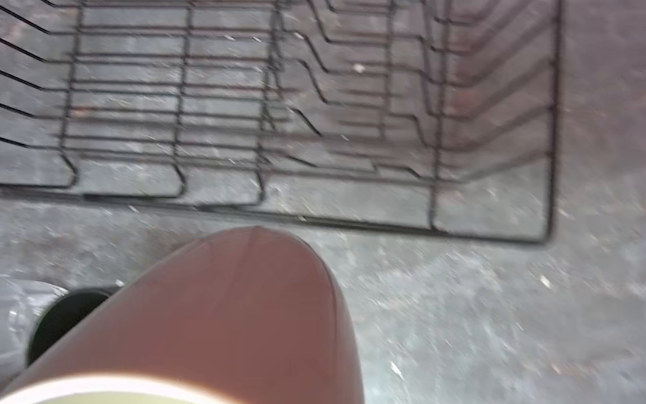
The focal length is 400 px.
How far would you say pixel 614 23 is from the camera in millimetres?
331

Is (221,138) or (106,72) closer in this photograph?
(221,138)

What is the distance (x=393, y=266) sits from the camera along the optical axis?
0.34 metres

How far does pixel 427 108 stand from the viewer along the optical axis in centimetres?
34.9

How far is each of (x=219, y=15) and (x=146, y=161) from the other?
146mm

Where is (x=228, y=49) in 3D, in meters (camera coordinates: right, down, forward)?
(-0.086, -0.132, 0.390)

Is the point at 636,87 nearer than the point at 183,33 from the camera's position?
Yes

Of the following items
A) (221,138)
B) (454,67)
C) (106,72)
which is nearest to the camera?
(454,67)

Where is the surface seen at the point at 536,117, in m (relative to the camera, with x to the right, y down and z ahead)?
(0.181, -0.066, 0.331)

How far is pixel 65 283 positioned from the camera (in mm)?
386

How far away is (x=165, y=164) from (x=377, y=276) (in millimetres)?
218

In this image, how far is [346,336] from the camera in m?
0.11

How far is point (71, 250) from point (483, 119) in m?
0.39

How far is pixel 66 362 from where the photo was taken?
0.07 m

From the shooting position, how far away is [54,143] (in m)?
0.41

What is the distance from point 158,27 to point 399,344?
1.165 feet

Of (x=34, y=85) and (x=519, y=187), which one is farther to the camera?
(x=34, y=85)

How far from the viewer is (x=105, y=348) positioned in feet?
0.24

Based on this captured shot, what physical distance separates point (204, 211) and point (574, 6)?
1.191 ft

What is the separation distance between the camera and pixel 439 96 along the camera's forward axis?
0.35 m

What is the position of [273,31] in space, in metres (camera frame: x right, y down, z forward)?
(-0.044, -0.145, 0.383)

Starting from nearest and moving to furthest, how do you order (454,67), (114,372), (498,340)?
(114,372)
(498,340)
(454,67)

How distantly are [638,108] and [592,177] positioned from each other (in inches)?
2.59
